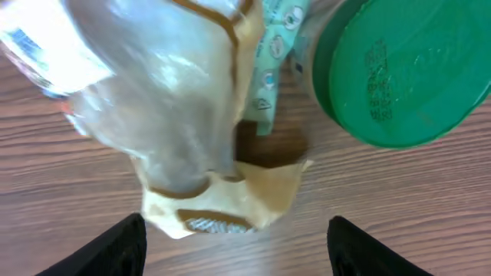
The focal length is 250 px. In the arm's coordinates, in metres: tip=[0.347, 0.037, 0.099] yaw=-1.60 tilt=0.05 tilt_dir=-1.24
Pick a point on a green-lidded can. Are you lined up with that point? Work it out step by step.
Green-lidded can: pixel (399, 69)
Going straight down, the gripper lands at: (237, 126)
Error right in the image ≈ 0.059 m
Error up in the image ≈ 0.056 m
Image right, in the arm's axes = (cos(yaw), sin(yaw)) = (cos(-1.60), sin(-1.60)) = (-0.029, -1.000)
Image up, in the arm's axes = (-sin(yaw), cos(yaw)) = (1.000, -0.029)
Move = error right × image right + error up × image up = 0.059 × (-0.029, -1.000) + 0.056 × (1.000, -0.029) = (0.054, -0.061) m
Goal = tip + move = (0.347, 0.037) + (0.054, -0.061) = (0.401, -0.024) m
Distance to move = √(0.054² + (-0.061)²) = 0.081 m
Lined up (within 0.02 m)? 0.081 ≥ 0.02, so no
